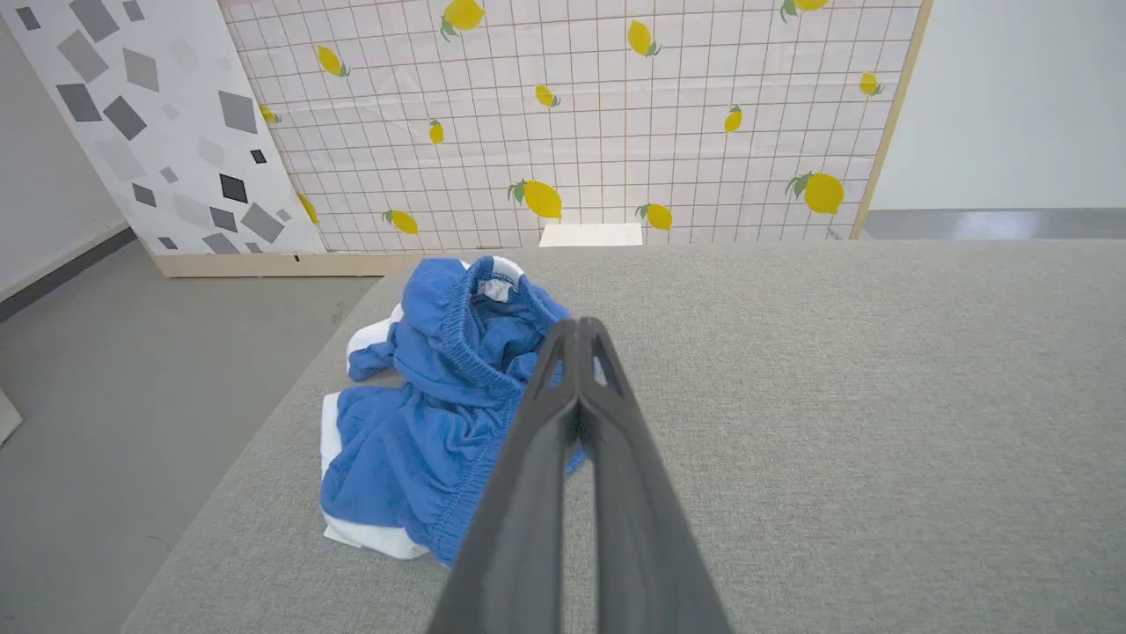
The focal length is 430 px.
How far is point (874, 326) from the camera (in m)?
0.309
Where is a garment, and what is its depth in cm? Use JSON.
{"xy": [412, 437], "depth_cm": 22.3}
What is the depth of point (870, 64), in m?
0.717
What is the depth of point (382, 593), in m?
0.204
